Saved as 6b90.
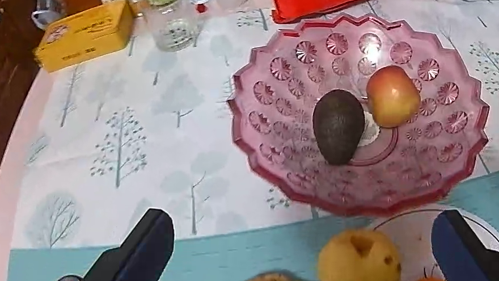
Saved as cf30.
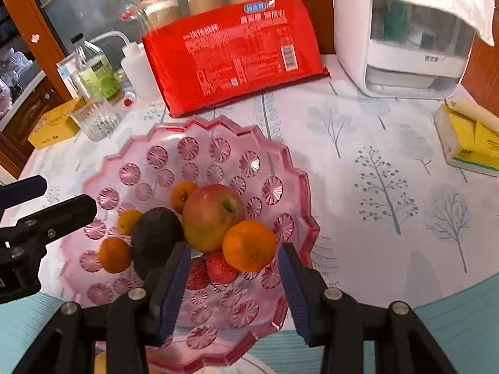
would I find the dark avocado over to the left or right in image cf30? left
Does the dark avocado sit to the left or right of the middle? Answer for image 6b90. right
